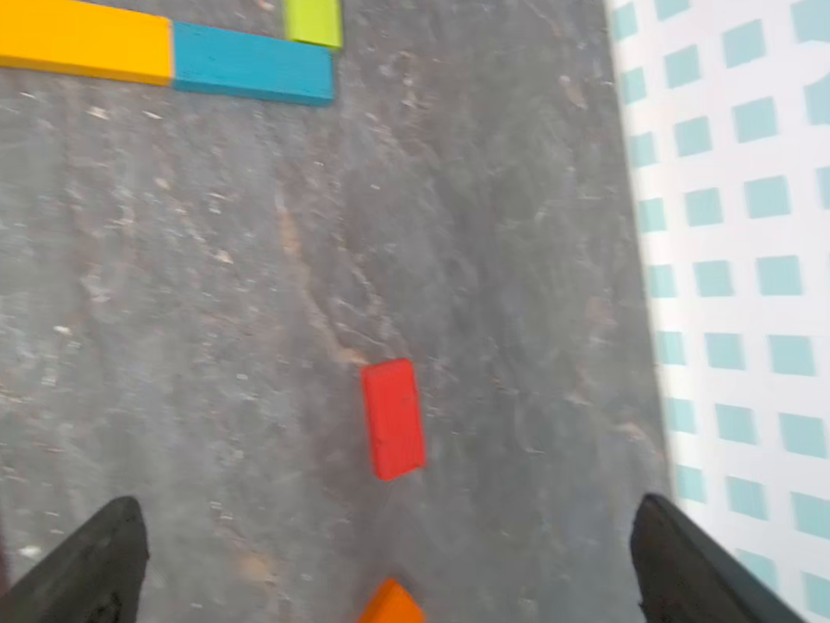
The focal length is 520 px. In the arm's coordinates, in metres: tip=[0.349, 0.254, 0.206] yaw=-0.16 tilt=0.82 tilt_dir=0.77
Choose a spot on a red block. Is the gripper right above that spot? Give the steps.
Red block: pixel (395, 420)
Where the gripper would land: (175, 403)
Offset right in the picture ≈ 0.123 m
Offset up in the picture ≈ -0.016 m
Picture right, in the arm's axes = (cos(yaw), sin(yaw)) = (cos(-0.16), sin(-0.16)) = (0.987, -0.159)
Picture up, in the arm's axes = (-sin(yaw), cos(yaw)) = (0.159, 0.987)
Move = offset right · picture right + offset up · picture up = 0.123 · (0.987, -0.159) + (-0.016) · (0.159, 0.987) = (0.119, -0.035) m
New position = tip + move = (0.349, 0.254) + (0.119, -0.035) = (0.468, 0.219) m
Distance to move = √(0.119² + (-0.035)²) = 0.124 m
Lined up (within 0.02 m)? 0.124 ≥ 0.02, so no
